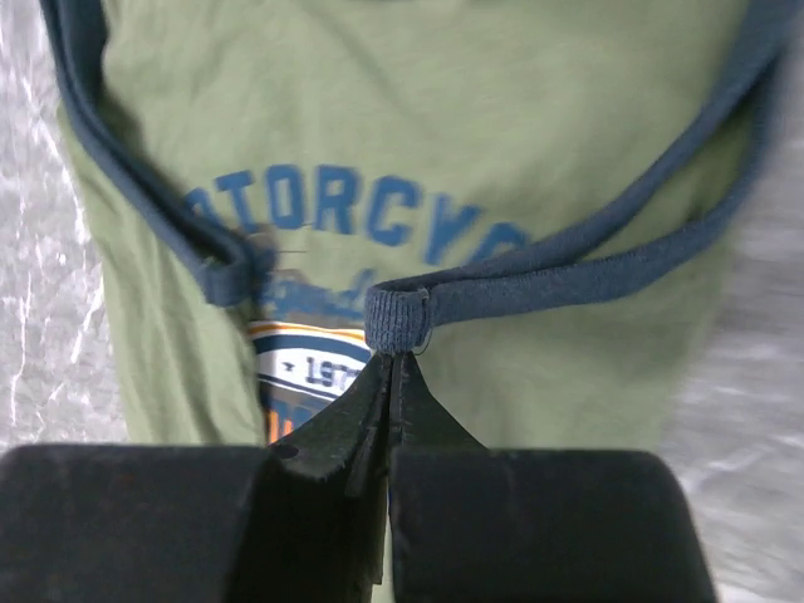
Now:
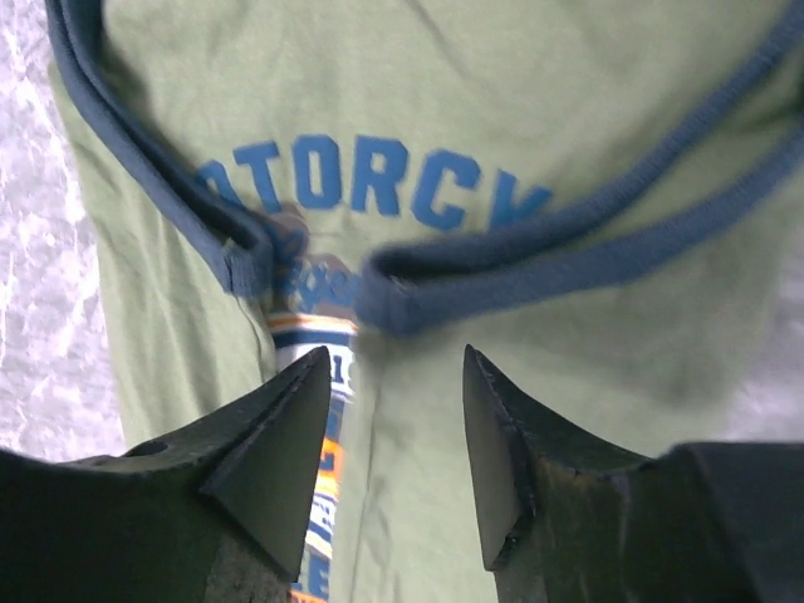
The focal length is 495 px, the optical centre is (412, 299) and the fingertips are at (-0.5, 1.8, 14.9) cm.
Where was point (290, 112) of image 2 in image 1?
[261, 146]
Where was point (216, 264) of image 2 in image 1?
[201, 279]
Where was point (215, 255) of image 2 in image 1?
[199, 271]
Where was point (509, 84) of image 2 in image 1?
[441, 120]
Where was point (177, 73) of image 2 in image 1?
[165, 113]
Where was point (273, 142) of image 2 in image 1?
[248, 171]
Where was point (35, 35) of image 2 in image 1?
[47, 82]
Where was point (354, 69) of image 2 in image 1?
[312, 108]
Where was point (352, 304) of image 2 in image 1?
[319, 312]
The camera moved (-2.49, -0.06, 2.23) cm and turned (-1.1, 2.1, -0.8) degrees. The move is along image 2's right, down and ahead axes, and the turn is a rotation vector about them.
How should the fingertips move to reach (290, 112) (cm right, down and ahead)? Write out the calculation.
Same point in image 1: (261, 146)
Lens distortion: small
Corrected for the turn = (261, 146) rotated by (1.1, -2.1, 0.8) degrees = (242, 131)
Shift in x = 242 - 290 = -48 px
Pixels from centre = 242 - 412 = -170 px
Depth = (focal length * move right - pixels from centre * move ahead) / shift = (495 * (-2.49) - (-170) * 2.23) / (-48) = (-1232.55 - (-379.1)) / (-48) = -853.45 / (-48) = 17.8 cm
Right of the camera = (x - centre x) * depth / focal length = (290 - 412) * 17.8 / 495 = -4.4 cm
Down from the camera = (y - centre y) * depth / focal length = (112 - 299) * 17.8 / 495 = -6.7 cm
From the fingertips = (right, down, depth) - fingertips = (-4.4, -6.7, 17.8) - (-0.5, 1.8, 14.9) = (-3.9, -8.5, 2.9) cm
Between the fingers? no
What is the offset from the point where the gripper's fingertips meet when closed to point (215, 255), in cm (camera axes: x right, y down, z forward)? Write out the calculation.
Same point in image 1: (199, 271)
Lens distortion: small
Corrected for the turn = (199, 271) rotated by (1.1, -2.1, 0.8) degrees = (177, 258)
Shift in x = 177 - 215 = -38 px
Pixels from centre = 177 - 412 = -235 px
Depth = (focal length * move right - pixels from centre * move ahead) / shift = (495 * (-2.49) - (-235) * 2.23) / (-38) = (-1232.55 - (-524.05)) / (-38) = -708.5 / (-38) = 18.6 cm
Right of the camera = (x - centre x) * depth / focal length = (215 - 412) * 18.6 / 495 = -7.4 cm
Down from the camera = (y - centre y) * depth / focal length = (255 - 299) * 18.6 / 495 = -1.7 cm
From the fingertips = (right, down, depth) - fingertips = (-7.4, -1.7, 18.6) - (-0.5, 1.8, 14.9) = (-6.9, -3.5, 3.7) cm
Between the fingers? no
